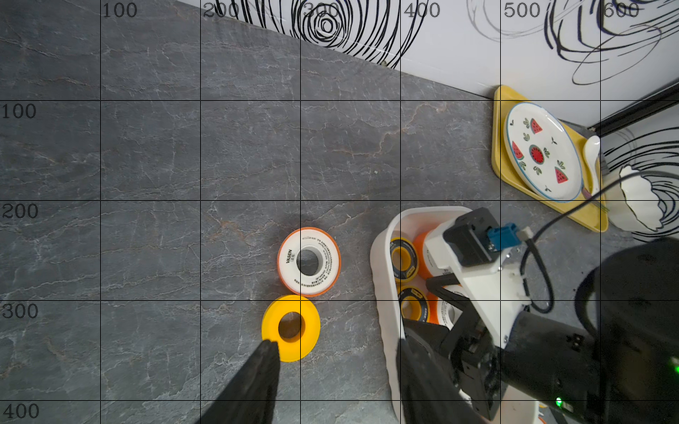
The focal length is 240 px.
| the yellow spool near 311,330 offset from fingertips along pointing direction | 10.4cm |
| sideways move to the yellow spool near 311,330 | left by 2.7cm |
